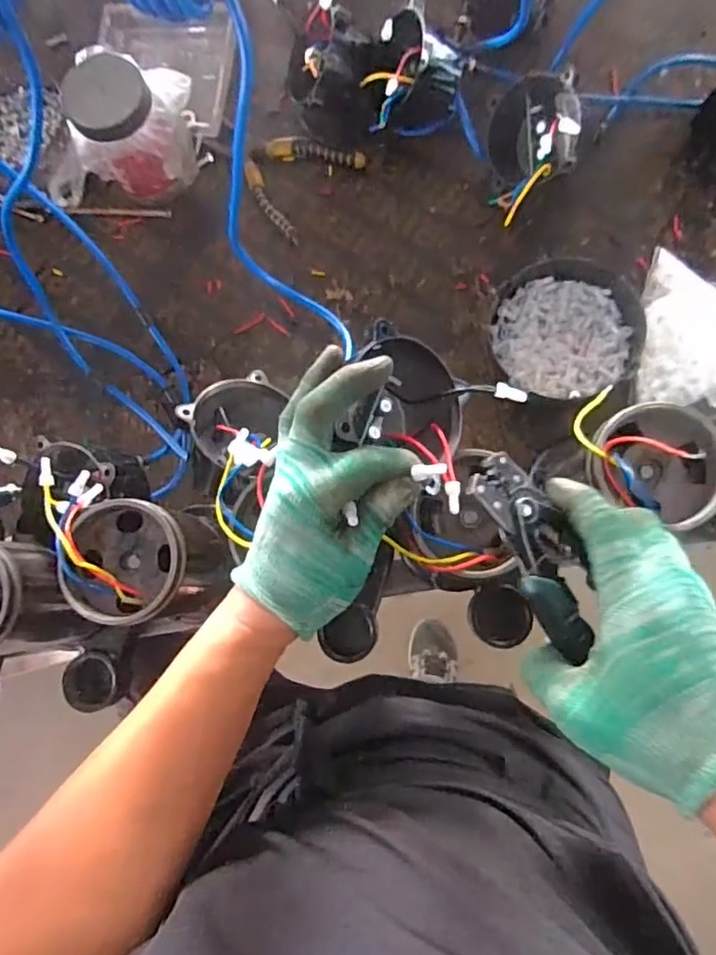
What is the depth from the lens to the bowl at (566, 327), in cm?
57.5
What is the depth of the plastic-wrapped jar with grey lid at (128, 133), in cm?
60.4
